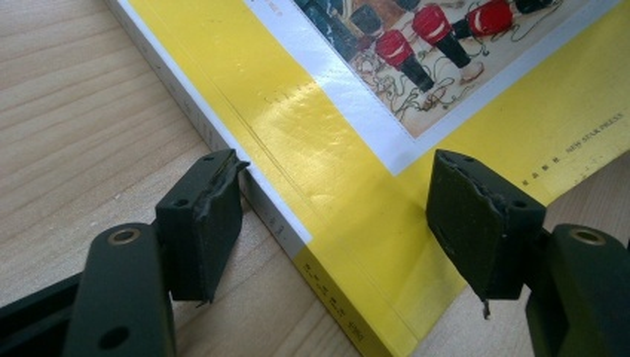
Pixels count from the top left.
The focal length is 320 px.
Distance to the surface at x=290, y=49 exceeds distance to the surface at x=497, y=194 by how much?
roughly 5.6cm

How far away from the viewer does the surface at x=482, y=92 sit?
roughly 11.9cm

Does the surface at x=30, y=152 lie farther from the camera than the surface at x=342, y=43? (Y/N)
N

